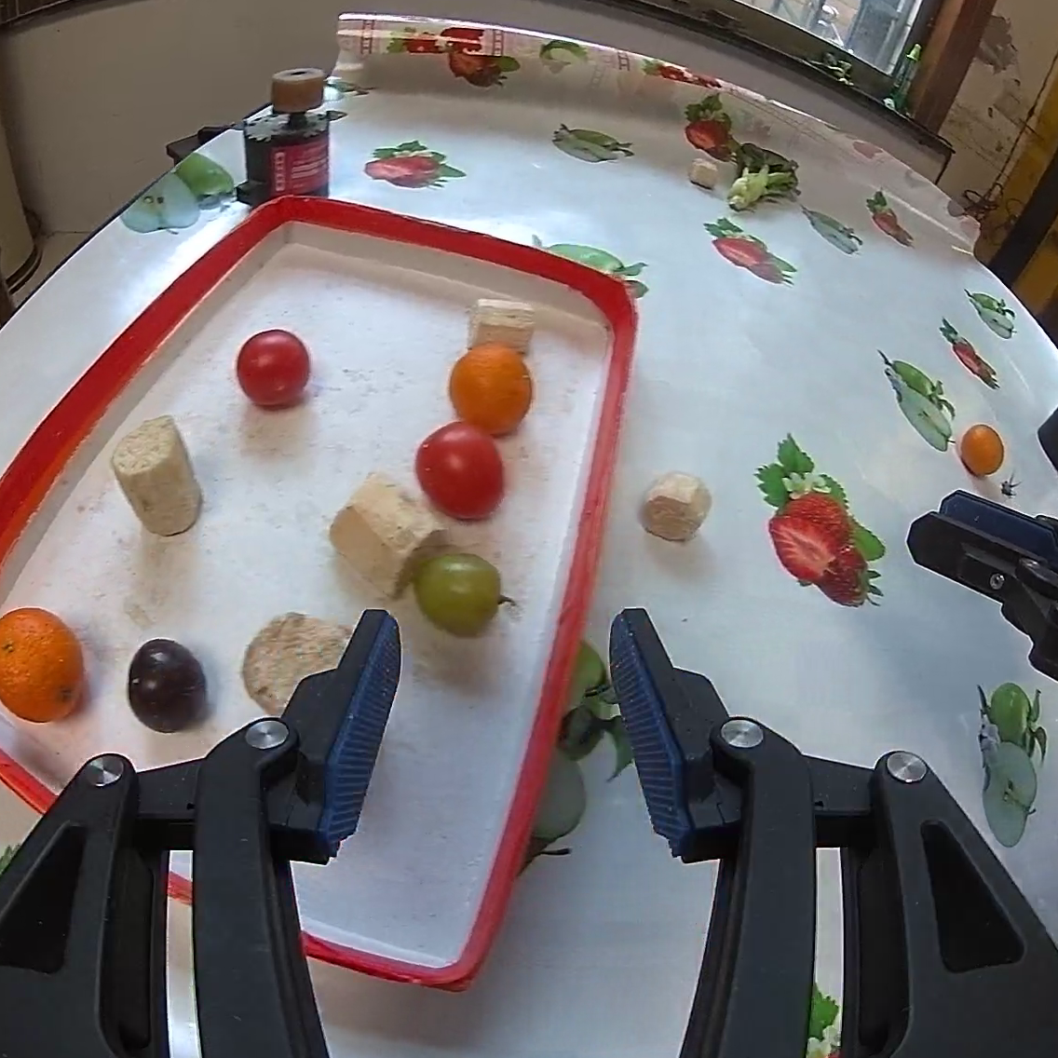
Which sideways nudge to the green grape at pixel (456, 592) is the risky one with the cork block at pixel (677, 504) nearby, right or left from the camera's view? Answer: right
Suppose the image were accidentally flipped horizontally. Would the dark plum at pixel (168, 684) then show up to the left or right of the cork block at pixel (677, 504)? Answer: right
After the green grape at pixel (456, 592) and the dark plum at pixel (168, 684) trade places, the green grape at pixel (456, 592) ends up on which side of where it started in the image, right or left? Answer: left
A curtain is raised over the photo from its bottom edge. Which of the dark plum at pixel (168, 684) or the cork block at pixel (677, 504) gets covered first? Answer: the dark plum
